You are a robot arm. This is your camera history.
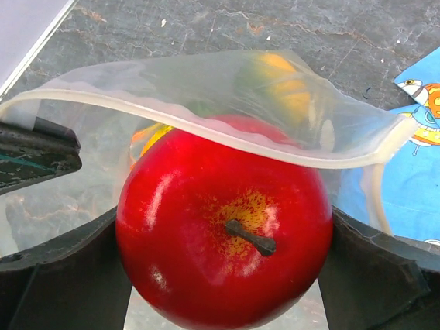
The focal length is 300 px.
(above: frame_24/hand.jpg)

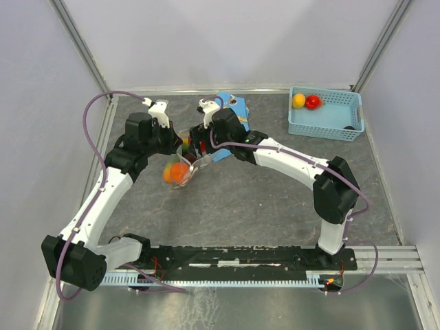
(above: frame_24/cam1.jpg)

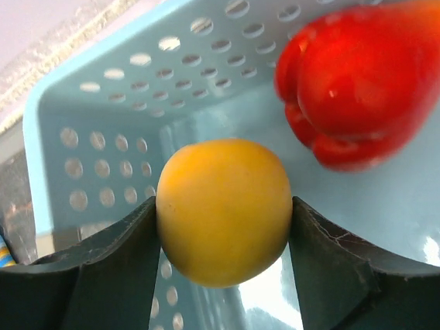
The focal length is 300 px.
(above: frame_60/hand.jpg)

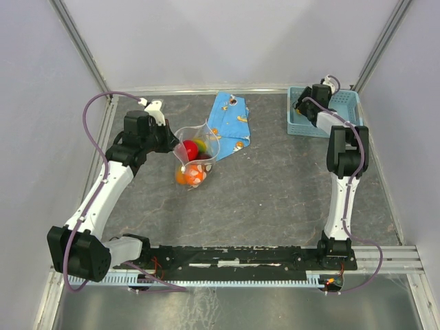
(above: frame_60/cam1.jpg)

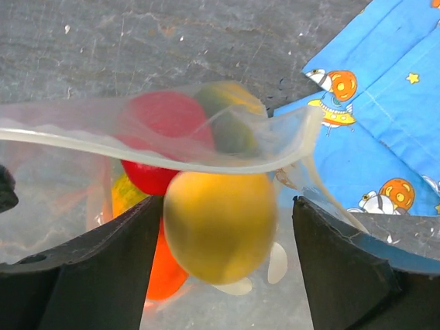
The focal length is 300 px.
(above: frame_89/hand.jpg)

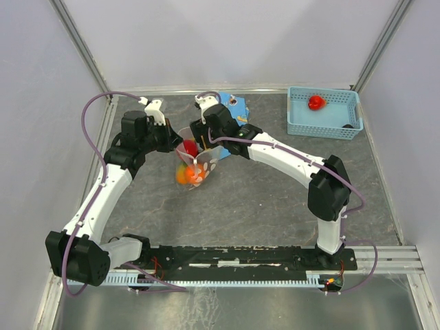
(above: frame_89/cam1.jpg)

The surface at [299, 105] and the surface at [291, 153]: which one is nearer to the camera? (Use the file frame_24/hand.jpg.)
the surface at [291, 153]
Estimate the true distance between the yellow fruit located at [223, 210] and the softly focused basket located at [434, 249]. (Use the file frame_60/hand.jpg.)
10.0 cm
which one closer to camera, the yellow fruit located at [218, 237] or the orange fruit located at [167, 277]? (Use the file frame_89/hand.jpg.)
the yellow fruit
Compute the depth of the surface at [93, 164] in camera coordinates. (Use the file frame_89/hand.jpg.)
34.8 cm
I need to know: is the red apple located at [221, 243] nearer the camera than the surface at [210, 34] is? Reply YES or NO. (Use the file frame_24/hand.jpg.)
YES
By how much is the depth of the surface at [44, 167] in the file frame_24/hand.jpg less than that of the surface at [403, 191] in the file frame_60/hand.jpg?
2.8 cm
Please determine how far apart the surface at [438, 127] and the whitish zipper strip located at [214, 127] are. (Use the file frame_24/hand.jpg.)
26.7 cm
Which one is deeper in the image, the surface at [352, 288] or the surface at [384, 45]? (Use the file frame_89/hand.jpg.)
the surface at [384, 45]
